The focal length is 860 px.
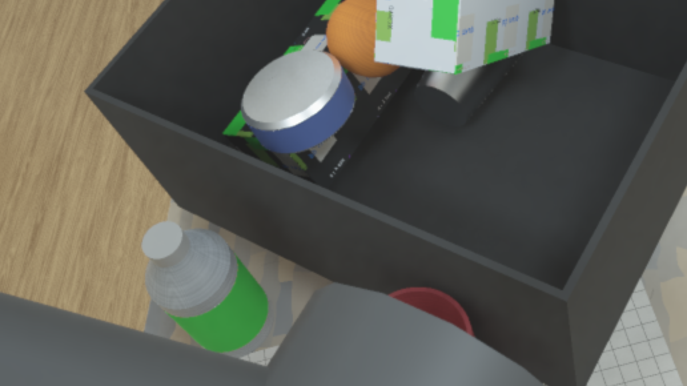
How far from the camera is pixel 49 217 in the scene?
2101mm

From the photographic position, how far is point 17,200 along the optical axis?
7.082 feet

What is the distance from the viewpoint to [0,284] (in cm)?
203.1

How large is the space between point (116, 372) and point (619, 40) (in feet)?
1.912

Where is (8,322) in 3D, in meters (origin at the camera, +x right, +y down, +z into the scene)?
(-0.107, 0.042, 0.284)

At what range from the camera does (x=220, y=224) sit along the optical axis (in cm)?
77.2

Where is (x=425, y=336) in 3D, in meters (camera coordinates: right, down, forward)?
(0.024, 0.042, 0.252)

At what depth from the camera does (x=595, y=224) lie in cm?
67.9

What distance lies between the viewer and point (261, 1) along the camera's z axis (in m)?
0.792

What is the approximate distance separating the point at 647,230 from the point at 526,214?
11.8 cm

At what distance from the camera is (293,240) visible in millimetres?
683

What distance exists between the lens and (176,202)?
798mm

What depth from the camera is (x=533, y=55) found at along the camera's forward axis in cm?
78.7

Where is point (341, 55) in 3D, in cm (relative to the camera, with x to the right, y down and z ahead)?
(-0.1, -10.8, 67.9)

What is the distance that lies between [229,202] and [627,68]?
367 millimetres
